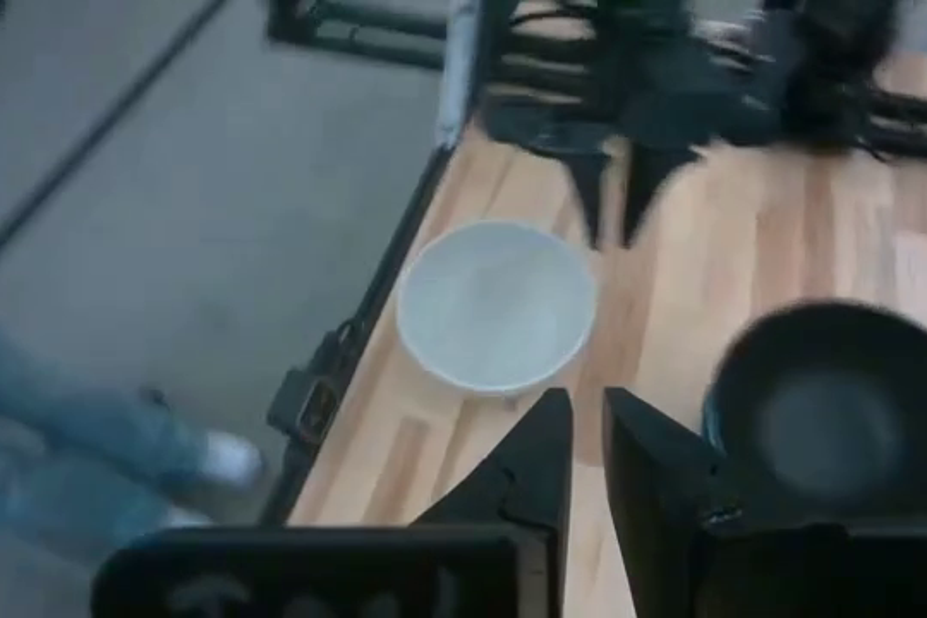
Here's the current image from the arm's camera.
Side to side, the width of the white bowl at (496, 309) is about 14.8 centimetres.
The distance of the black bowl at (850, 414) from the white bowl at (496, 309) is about 28.1 centimetres.
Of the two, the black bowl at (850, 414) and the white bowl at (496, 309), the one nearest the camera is the black bowl.
